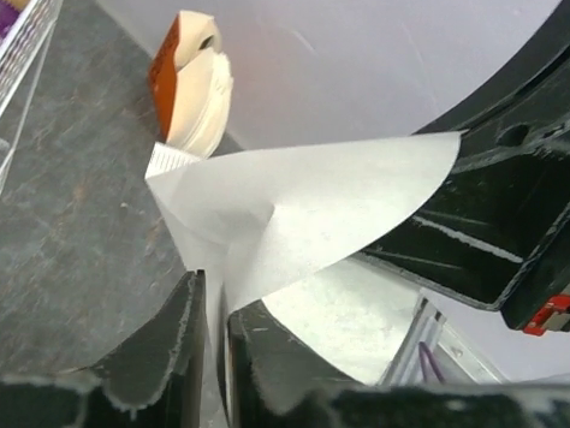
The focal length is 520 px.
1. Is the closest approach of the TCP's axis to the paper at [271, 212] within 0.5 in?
No
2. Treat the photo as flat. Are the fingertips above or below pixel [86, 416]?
Above
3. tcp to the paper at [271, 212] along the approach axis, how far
9 mm
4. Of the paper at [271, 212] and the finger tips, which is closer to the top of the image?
The paper at [271, 212]
